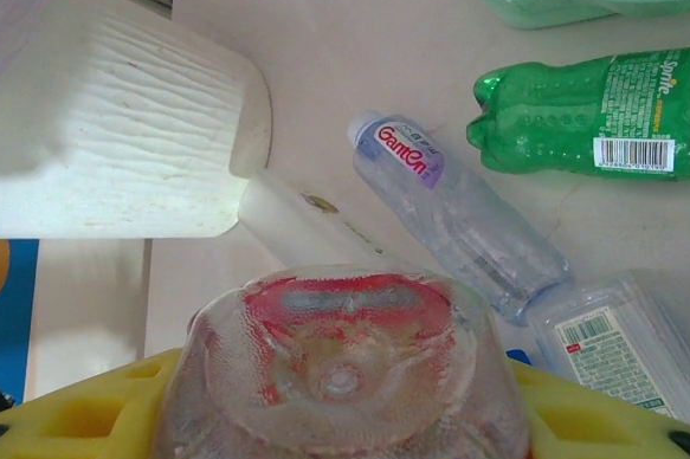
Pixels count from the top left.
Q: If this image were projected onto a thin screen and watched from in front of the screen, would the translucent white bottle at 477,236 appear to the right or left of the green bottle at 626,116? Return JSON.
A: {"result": "left"}
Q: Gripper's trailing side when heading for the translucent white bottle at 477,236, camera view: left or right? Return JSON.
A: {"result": "left"}
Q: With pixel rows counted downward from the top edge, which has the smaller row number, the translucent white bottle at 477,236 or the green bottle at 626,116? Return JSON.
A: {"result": "the green bottle"}
